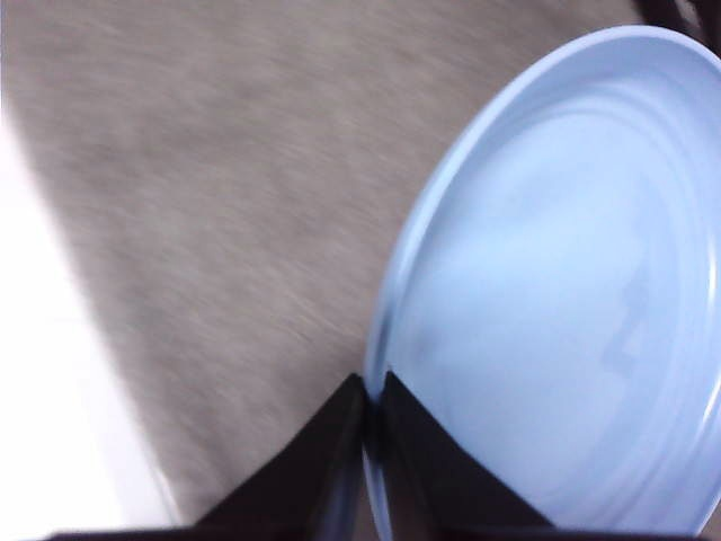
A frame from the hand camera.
- Let me know the depth of the spot at <653, 375>.
(a) 129.4 cm
(b) 67.8 cm
(c) 35.5 cm
(d) 18.6 cm
- (d)
- distance camera the spot at <359, 127>
(a) 5.9 cm
(b) 21.3 cm
(c) 11.3 cm
- (b)
- In this image, is the blue plate at <563, 292> over 30 cm away from the camera?
(a) Yes
(b) No
- (b)
- If you stretched a string from the spot at <350, 234> straight to the blue plate at <563, 292>, how long would it be?
(a) 14.9 cm
(b) 8.6 cm
(c) 25.7 cm
(d) 44.2 cm
- (b)
- the spot at <338, 213> further than 10 cm from cam
(a) No
(b) Yes
- (b)
- The spot at <610, 179> — depth?
(a) 33.6 cm
(b) 15.9 cm
(c) 70.9 cm
(d) 7.6 cm
- (b)
